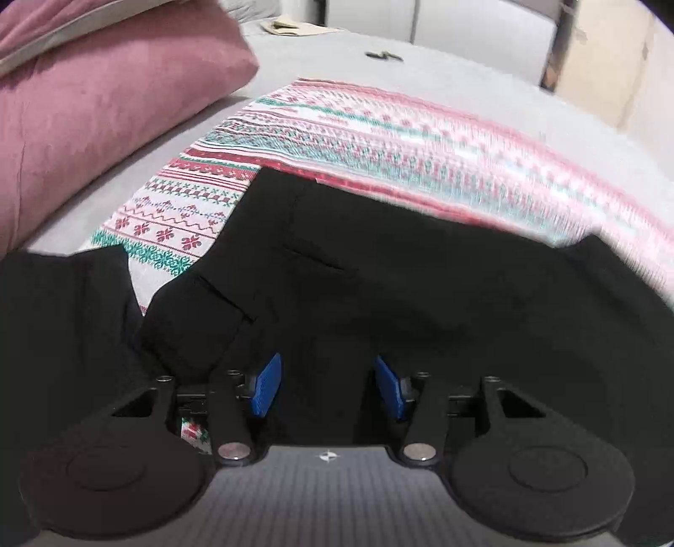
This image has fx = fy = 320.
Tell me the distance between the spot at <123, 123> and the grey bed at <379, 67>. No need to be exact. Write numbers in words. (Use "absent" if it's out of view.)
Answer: Fifty-nine centimetres
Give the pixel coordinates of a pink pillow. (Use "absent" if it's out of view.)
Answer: <105, 110>
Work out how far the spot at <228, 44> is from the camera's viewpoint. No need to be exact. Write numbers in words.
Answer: Thirty-one centimetres
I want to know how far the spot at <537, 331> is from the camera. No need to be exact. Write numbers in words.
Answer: Eighteen centimetres
